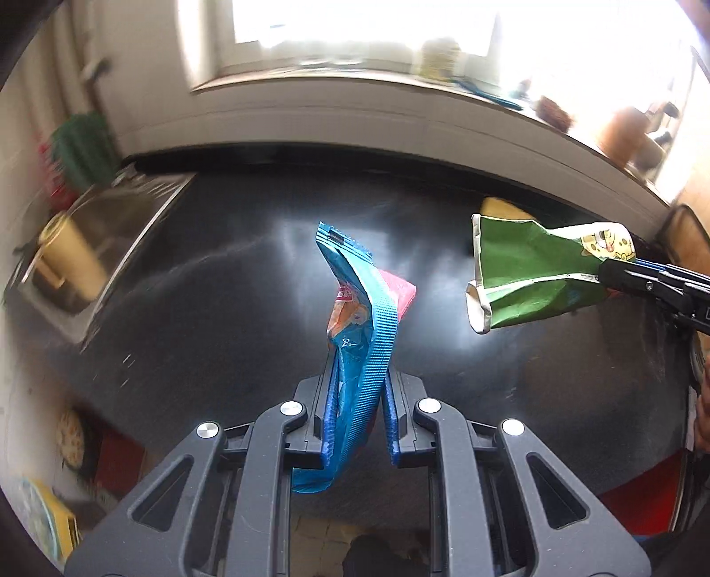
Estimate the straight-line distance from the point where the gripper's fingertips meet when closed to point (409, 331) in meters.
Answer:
0.163

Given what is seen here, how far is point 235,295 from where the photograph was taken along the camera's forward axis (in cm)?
29.4

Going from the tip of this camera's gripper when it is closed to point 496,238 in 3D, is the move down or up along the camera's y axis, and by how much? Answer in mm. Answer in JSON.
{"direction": "up", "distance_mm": 65}

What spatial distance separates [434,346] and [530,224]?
0.168 metres

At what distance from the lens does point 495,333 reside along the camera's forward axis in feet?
0.932

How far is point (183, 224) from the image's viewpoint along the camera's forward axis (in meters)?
0.360

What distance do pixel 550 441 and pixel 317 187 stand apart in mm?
477

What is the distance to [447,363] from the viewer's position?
0.865ft

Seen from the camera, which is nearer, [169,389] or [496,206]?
[169,389]

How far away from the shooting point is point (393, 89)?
33.6cm

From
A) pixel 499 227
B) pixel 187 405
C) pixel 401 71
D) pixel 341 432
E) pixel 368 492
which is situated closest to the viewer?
pixel 341 432

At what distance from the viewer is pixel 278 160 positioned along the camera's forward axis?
45.8cm

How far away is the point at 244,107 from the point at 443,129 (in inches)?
13.83

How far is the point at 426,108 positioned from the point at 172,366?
1.619 ft

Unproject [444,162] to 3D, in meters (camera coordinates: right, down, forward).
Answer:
(0.154, -0.218, 0.420)

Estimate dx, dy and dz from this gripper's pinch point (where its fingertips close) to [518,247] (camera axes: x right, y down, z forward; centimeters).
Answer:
(10.1, -6.0, 1.5)

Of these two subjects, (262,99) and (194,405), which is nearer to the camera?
(194,405)

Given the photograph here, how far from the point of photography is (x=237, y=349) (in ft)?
0.850

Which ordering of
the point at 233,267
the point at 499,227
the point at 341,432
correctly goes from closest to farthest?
the point at 341,432, the point at 499,227, the point at 233,267

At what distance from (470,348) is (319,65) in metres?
0.481

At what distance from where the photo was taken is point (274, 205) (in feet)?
1.267

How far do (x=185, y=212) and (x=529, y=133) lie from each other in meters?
0.588

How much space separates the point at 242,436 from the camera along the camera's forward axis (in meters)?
0.071

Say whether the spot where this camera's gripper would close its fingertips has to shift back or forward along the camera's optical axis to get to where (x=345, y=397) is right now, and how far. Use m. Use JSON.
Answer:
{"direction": "back", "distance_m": 0.041}

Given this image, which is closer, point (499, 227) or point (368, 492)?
point (499, 227)

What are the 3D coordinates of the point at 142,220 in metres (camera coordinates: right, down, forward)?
(-0.379, -0.120, 0.365)

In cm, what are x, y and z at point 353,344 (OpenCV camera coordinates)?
(-0.1, 2.0, 9.5)
